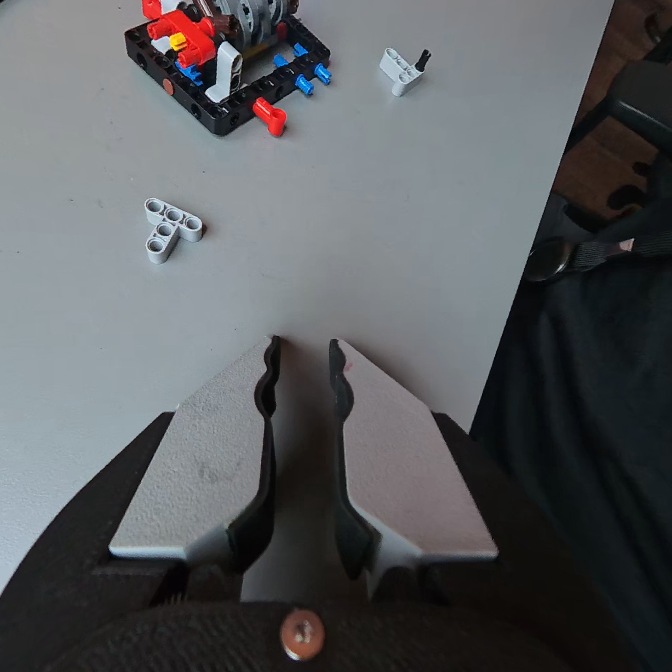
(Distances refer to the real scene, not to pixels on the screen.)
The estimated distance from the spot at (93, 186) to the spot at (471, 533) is 179 millimeters.
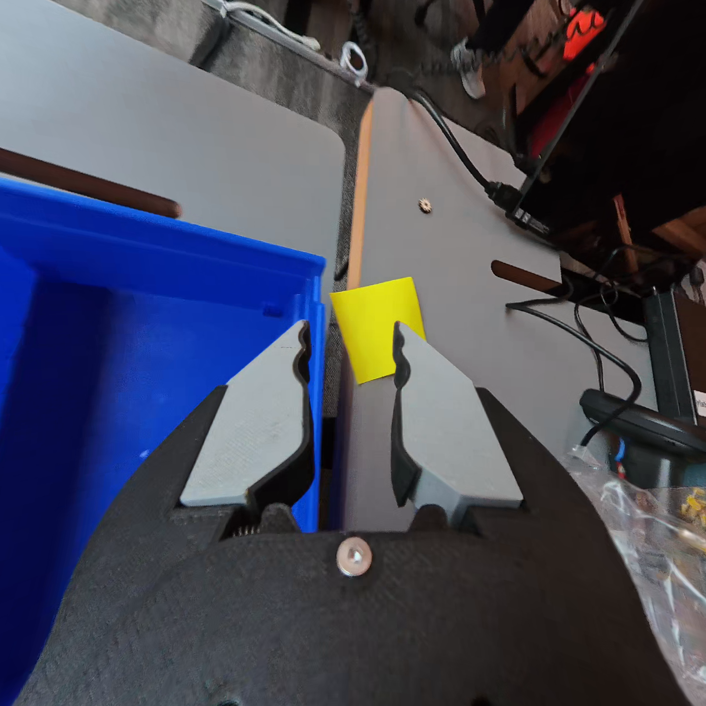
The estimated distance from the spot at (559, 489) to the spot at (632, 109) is 394 millimeters.
